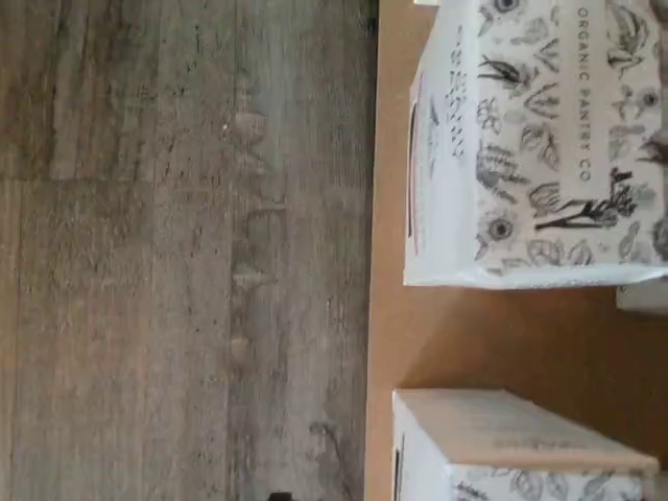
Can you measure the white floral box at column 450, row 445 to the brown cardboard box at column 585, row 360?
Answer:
194 mm
